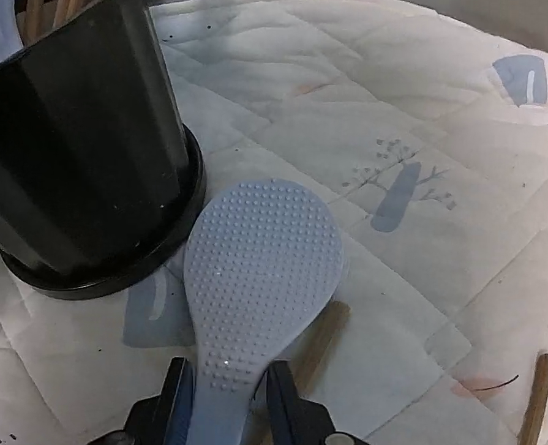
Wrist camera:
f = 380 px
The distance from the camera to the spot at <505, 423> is 11.2cm.
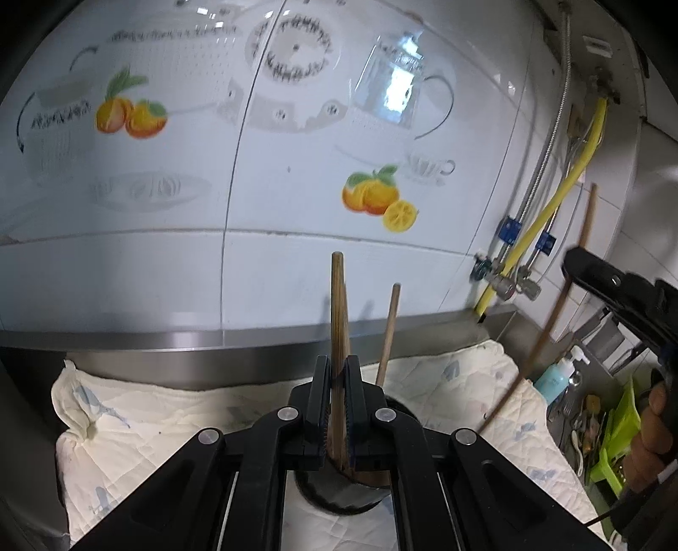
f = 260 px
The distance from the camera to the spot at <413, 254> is 31.1cm.
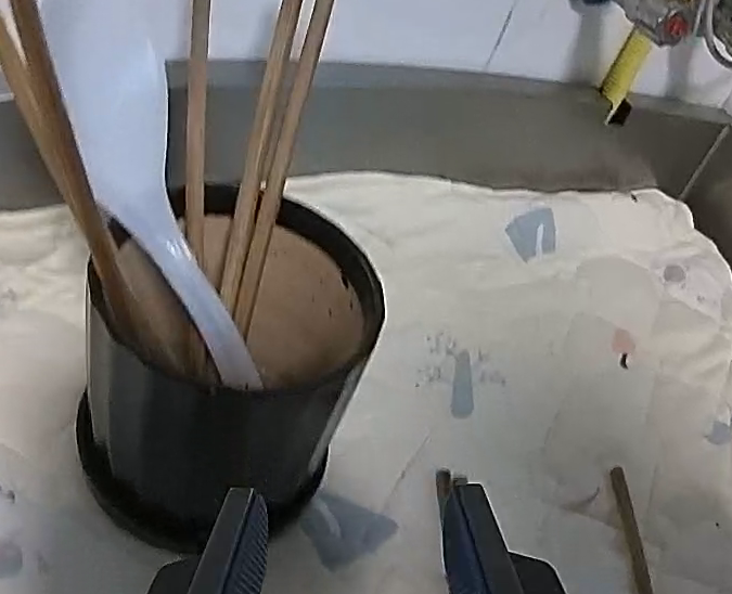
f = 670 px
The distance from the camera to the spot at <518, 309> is 42.5cm.
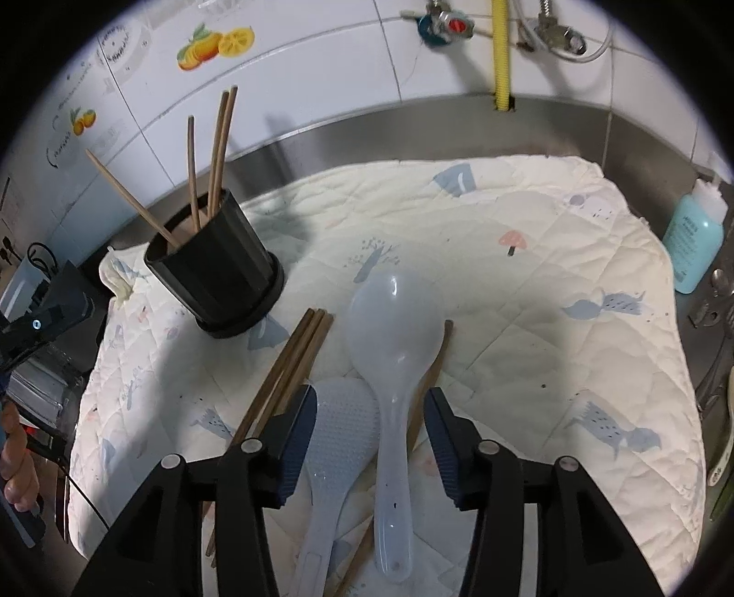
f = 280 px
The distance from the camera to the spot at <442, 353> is 19.2cm.
